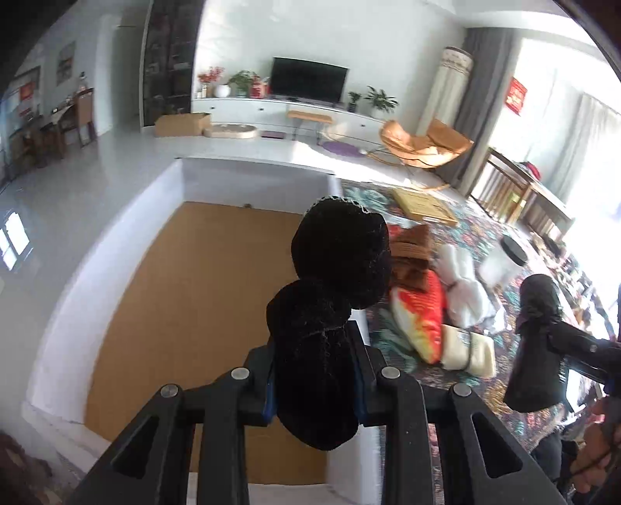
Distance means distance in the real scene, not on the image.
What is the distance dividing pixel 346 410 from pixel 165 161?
2346 mm

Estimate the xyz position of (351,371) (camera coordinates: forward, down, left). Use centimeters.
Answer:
(8.7, 4.1, -1.5)

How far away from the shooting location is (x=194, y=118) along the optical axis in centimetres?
200.4

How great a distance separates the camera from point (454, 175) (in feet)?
7.439

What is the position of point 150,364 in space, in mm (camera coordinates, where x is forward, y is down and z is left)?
(213, 113, 190)

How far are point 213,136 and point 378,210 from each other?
240.2 cm

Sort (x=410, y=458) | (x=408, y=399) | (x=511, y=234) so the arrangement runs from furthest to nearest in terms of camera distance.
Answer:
(x=511, y=234), (x=408, y=399), (x=410, y=458)

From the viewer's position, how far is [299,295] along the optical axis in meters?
0.112

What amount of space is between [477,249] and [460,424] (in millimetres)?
641

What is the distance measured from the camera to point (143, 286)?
0.287 meters

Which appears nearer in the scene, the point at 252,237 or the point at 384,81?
the point at 252,237

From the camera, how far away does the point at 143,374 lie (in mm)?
202

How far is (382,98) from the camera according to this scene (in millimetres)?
2239

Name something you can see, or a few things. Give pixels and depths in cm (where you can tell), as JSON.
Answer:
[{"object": "white-walled box", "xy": [77, 279]}, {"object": "black fuzzy plush", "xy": [330, 310], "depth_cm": 10.7}]

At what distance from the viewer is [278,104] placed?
2.242 meters

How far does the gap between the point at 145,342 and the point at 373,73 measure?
122.79 inches

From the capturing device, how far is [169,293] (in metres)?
0.289

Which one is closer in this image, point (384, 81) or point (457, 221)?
point (457, 221)
